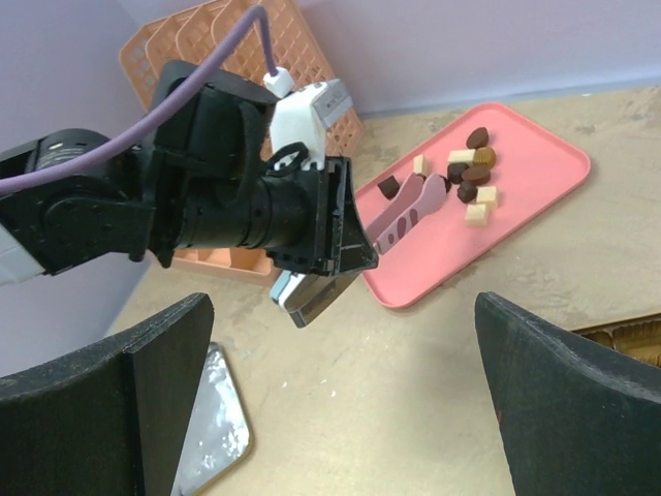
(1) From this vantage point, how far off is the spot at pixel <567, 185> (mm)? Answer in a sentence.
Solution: The spot at pixel <567, 185> is at a depth of 518mm.
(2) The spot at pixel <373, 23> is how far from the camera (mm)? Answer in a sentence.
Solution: From the viewpoint of this photo, the spot at pixel <373, 23> is 666mm away.
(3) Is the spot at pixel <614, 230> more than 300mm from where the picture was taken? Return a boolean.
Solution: True
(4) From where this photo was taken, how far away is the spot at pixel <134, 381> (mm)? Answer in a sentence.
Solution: From the viewpoint of this photo, the spot at pixel <134, 381> is 97mm away.
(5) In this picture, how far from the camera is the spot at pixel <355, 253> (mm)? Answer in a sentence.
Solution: The distance between the camera and the spot at pixel <355, 253> comes out to 405mm.
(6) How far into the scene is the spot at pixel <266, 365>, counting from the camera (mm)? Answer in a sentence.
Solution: The z-distance from the camera to the spot at pixel <266, 365> is 585mm.
